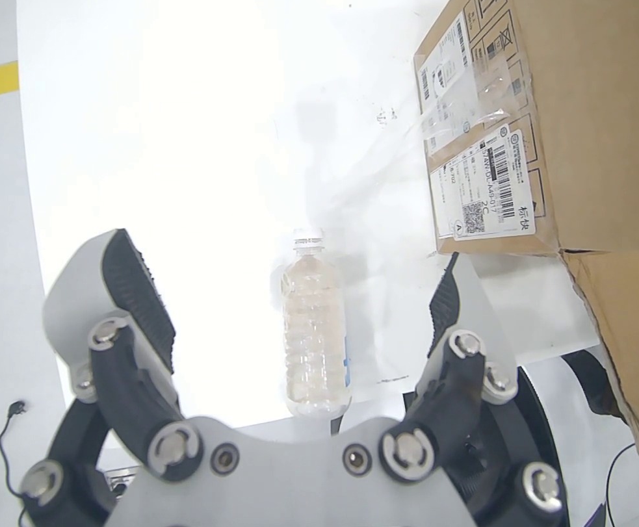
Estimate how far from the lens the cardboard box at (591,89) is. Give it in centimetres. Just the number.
15.9
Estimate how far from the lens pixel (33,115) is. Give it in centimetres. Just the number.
29.8
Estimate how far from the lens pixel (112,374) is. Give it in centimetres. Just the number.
7.0
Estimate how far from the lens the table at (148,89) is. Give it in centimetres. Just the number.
31.5
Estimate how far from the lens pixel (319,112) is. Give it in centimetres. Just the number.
34.2
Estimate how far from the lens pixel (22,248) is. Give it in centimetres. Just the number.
85.7
